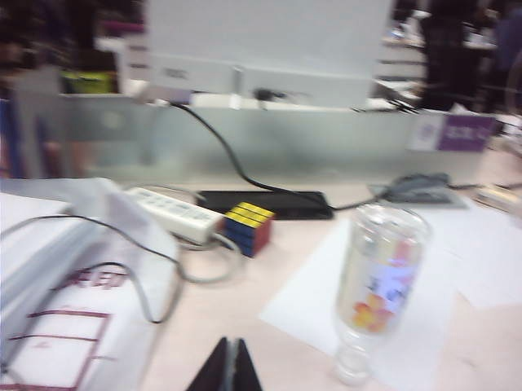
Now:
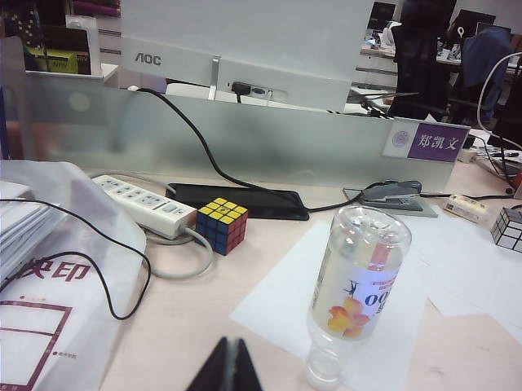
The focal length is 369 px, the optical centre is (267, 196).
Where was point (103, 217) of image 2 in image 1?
[137, 227]
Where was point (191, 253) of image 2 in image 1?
[220, 257]
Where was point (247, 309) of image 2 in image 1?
[276, 310]
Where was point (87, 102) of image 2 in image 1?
[119, 119]
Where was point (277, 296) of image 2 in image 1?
[305, 296]
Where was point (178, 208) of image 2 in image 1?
[206, 214]
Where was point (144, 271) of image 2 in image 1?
[176, 277]
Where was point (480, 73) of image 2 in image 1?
[513, 56]
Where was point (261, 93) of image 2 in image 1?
[283, 97]
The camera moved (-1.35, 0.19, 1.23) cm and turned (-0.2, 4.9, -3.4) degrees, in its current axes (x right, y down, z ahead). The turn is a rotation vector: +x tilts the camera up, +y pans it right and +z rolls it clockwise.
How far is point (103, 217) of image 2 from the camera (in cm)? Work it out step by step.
Match in image 1: (137, 227)
Lens distortion: small
With the camera's turn undone = (137, 227) rotated by (0.2, -4.9, 3.4) degrees = (99, 218)
Parallax in x = 99 − 103 = -4 px, too small to triangulate
Depth ≈ 50.2 cm
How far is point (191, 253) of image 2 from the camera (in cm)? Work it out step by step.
Match in image 1: (220, 257)
Lens distortion: small
With the camera's turn undone = (220, 257) rotated by (0.2, -4.9, 3.4) degrees = (184, 253)
Parallax in x = 184 − 191 = -7 px, too small to triangulate
Depth ≈ 54.6 cm
